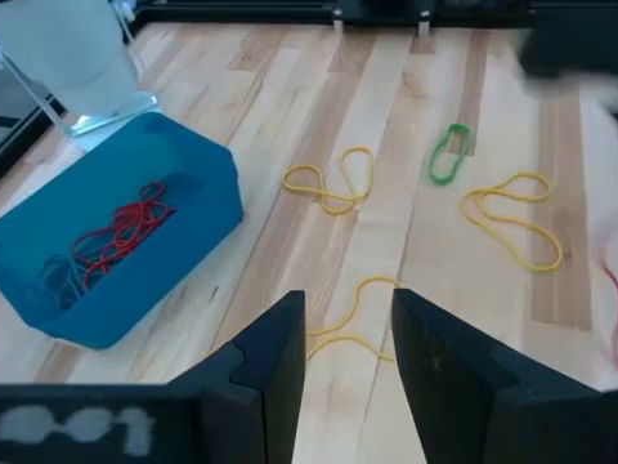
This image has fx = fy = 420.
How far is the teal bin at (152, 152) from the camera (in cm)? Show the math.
Real span ≈ 13.6 cm
Opposite edges: (71, 167), (169, 289)
Span in pixels = √((169 − 71)² + (289 − 167)²) = 156 px
Distance from the camera = focal length × real span / span in pixels = 420 × 13.6 / 156 = 36.6 cm
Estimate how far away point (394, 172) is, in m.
0.385
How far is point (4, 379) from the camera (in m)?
0.320
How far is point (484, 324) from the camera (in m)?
0.291
